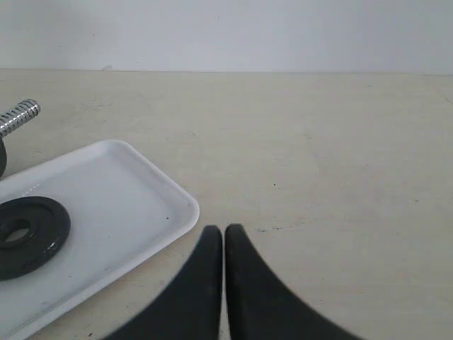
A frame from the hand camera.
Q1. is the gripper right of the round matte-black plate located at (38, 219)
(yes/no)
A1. yes

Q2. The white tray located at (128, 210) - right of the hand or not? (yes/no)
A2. no

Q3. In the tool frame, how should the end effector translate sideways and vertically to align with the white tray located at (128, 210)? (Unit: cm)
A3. left: 10.0, then down: 10.8

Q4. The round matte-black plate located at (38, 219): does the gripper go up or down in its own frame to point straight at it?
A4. down

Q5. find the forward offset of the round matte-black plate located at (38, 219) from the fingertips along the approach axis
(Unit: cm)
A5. 18.3

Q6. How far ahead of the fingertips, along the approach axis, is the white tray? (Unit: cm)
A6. 22.2

